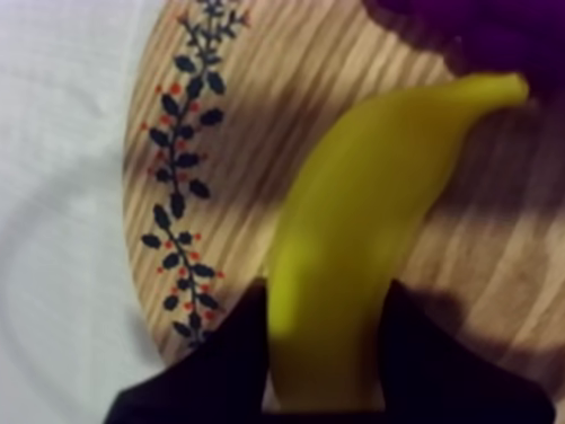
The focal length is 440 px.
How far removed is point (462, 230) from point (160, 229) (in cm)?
10.0

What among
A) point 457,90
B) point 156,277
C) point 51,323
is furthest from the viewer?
point 51,323

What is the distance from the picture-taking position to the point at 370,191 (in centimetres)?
10.9

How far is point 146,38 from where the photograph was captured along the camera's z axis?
14.3cm

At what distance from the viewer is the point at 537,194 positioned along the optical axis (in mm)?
120

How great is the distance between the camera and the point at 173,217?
14.3 cm

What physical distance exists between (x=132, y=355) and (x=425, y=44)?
164mm

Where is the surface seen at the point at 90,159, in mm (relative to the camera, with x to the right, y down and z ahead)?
(-75, -20, 159)

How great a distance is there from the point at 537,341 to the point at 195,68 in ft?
0.48

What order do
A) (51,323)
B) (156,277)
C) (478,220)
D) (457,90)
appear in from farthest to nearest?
(51,323), (156,277), (478,220), (457,90)

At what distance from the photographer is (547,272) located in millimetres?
124

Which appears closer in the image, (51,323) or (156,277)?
(156,277)

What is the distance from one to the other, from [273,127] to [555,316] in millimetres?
115

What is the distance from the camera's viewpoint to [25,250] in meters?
0.18

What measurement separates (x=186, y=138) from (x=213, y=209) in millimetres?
24

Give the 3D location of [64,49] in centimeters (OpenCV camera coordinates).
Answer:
(-9.0, -6.6, 15.3)

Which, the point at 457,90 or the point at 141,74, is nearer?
the point at 457,90

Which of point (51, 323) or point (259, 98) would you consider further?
point (51, 323)

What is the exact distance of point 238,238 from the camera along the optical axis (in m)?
0.14

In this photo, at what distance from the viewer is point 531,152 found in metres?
0.12

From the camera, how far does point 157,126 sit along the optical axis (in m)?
0.14

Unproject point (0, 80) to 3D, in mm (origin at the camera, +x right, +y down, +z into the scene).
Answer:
(-132, -60, 165)

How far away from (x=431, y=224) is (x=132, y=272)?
0.10 metres
